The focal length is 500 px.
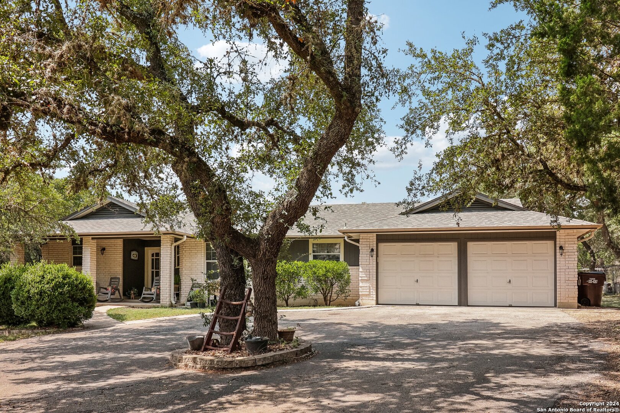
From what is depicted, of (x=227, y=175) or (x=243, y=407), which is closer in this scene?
(x=243, y=407)

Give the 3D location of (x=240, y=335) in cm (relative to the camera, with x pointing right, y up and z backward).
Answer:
(-117, -217, -842)

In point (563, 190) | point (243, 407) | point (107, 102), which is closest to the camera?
point (243, 407)

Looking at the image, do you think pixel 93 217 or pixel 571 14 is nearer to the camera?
pixel 571 14

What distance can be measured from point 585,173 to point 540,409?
571cm

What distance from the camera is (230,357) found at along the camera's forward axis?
313 inches

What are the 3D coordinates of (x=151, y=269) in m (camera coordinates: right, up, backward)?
(-6.95, -2.78, -21.86)

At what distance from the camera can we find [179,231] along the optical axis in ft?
59.6

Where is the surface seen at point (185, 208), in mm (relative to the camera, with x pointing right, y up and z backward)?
(-2348, -32, -9398)

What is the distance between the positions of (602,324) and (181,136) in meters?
10.6

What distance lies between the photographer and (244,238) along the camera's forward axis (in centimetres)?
864

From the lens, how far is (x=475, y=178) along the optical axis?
1220cm

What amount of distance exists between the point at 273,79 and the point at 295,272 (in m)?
9.51

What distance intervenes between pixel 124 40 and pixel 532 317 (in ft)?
39.3

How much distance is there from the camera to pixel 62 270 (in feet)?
41.7

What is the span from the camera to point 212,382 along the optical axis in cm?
696

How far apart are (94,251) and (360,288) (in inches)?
392

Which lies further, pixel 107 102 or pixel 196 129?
pixel 196 129

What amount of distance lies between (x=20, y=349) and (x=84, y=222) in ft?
34.1

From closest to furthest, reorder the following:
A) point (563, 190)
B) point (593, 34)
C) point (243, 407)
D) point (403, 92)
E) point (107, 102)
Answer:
point (243, 407) < point (107, 102) < point (593, 34) < point (403, 92) < point (563, 190)

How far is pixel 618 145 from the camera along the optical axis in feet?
25.5

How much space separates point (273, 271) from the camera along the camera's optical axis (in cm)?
877

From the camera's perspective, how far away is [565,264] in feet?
51.8
